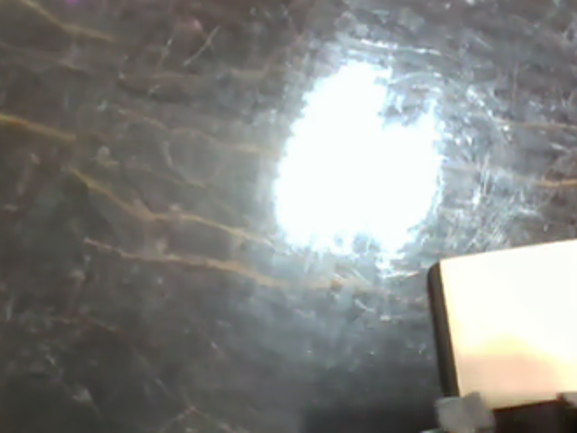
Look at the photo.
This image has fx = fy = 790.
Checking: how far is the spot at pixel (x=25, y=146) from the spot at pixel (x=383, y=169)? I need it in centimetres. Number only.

13.8

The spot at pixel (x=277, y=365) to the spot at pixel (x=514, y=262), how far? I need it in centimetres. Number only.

10.3

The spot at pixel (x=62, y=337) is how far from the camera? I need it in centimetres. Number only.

31.4

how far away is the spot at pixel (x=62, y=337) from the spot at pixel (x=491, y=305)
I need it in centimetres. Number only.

16.4

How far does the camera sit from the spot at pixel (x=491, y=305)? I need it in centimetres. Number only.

25.0

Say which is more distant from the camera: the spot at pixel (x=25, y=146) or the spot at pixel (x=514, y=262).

spot at pixel (x=25, y=146)

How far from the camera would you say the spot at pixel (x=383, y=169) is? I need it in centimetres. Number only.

30.7

